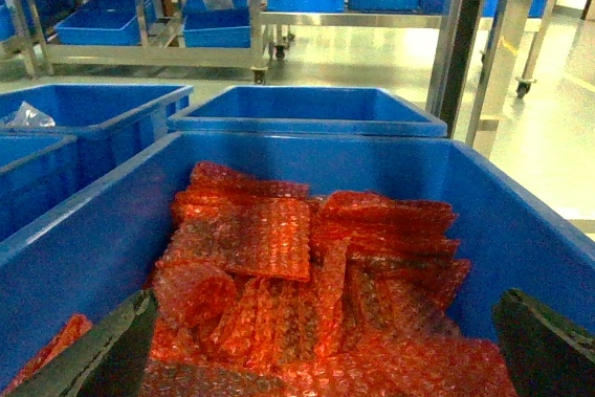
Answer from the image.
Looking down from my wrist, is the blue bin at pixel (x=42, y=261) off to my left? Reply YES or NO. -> YES
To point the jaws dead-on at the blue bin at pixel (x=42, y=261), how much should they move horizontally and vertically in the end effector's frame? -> 16.0 centimetres left, 8.9 centimetres down
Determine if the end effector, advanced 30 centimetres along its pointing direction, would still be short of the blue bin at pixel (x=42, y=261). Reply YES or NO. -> NO
